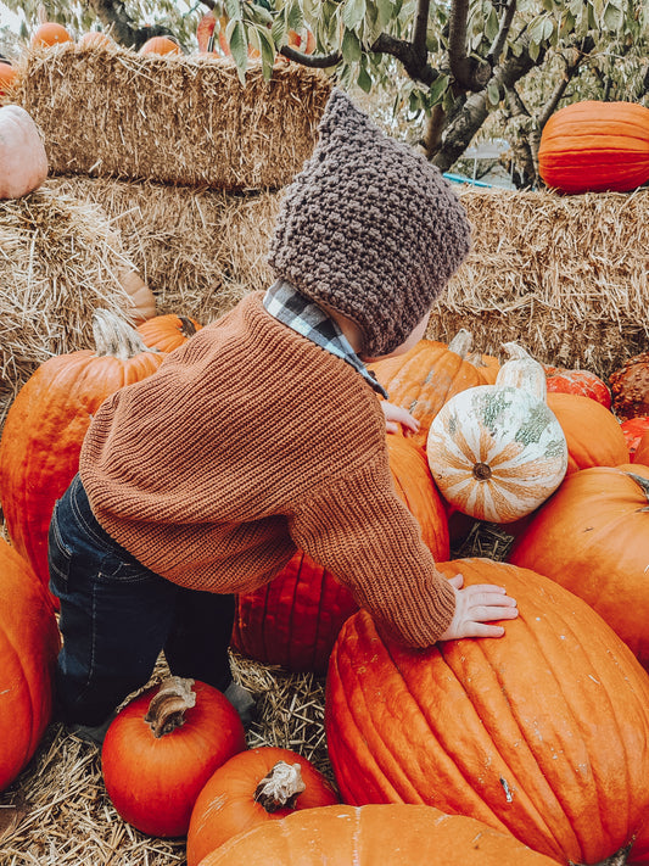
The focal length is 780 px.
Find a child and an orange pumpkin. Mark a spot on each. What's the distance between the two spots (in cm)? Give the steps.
Child: at (269, 441), depth ≈ 73.3 cm
Orange pumpkin: at (168, 753), depth ≈ 84.2 cm
Gap across the image ≈ 35.9 cm
Depth gap = 84.2 - 73.3 = 10.9 cm
Distance = √(gap across the image² + depth gap²) = √(35.9² + 10.9²) = 37.5 cm
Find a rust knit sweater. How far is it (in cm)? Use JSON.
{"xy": [259, 471], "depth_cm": 73.8}
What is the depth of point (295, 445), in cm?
72.8
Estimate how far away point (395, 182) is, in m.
0.709
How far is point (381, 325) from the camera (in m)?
0.735
